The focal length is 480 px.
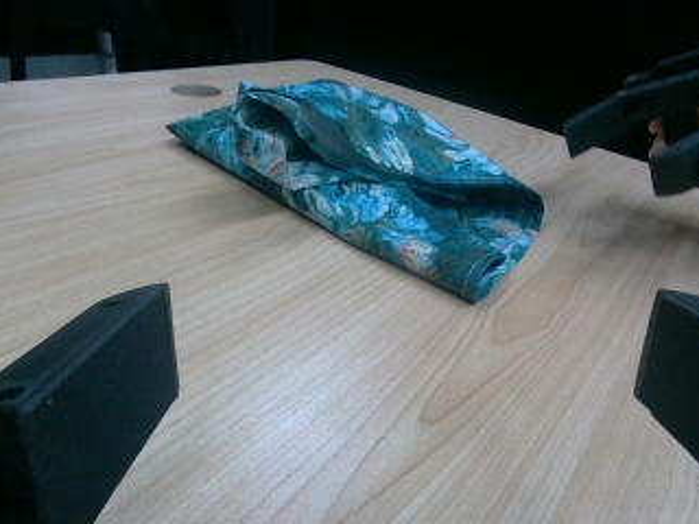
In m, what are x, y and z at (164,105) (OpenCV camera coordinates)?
(-0.164, -0.139, 0.423)

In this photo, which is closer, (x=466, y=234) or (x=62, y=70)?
(x=466, y=234)

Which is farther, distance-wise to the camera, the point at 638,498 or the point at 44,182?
the point at 44,182

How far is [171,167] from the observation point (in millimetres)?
315

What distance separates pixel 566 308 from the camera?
22.9 centimetres

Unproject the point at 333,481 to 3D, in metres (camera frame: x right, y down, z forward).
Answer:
(-0.005, 0.065, 0.141)

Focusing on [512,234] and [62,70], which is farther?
[62,70]

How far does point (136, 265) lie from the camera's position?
0.220m

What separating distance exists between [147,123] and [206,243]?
194 mm

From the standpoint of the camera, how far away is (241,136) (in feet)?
0.854

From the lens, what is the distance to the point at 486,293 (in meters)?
0.228

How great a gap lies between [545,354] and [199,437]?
0.140 metres

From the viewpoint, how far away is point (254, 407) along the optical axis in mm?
160

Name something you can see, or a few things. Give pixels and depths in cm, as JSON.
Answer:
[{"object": "cloth", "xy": [374, 173], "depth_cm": 28.0}]

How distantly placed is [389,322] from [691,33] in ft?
1.673

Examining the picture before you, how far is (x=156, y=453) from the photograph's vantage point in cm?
14.2

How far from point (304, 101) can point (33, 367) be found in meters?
0.219

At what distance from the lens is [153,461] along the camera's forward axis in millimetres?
140
